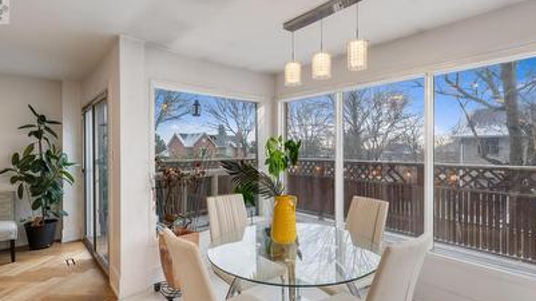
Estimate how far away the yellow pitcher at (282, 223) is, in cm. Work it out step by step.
Edge pixels: (284, 194), (284, 245)
True span ≈ 36.1 cm
Span in pixels = 245 − 194 = 51 px
Focal length ≈ 290 px
Depth = focal length × true span / span in pixels = 290 × 36.1 / 51 = 205.3 cm
